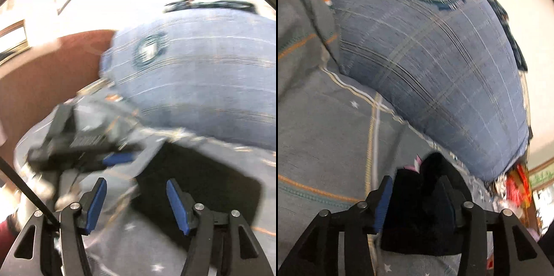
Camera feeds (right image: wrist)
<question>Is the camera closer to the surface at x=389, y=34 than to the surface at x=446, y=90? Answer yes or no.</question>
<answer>Yes.</answer>
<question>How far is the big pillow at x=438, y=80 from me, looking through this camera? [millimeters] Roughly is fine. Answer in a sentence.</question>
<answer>As far as I can tell, the big pillow at x=438, y=80 is 308 millimeters from the camera.</answer>
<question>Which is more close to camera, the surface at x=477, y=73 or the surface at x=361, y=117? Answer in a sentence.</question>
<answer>Of the two, the surface at x=477, y=73 and the surface at x=361, y=117, the one nearest the camera is the surface at x=361, y=117.</answer>
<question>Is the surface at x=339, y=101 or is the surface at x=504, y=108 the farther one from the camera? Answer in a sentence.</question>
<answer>Of the surface at x=339, y=101 and the surface at x=504, y=108, the more remote from the camera is the surface at x=504, y=108.</answer>
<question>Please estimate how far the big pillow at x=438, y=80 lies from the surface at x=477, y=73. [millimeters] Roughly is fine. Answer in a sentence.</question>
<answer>The big pillow at x=438, y=80 and the surface at x=477, y=73 sit about 127 millimeters from each other.</answer>
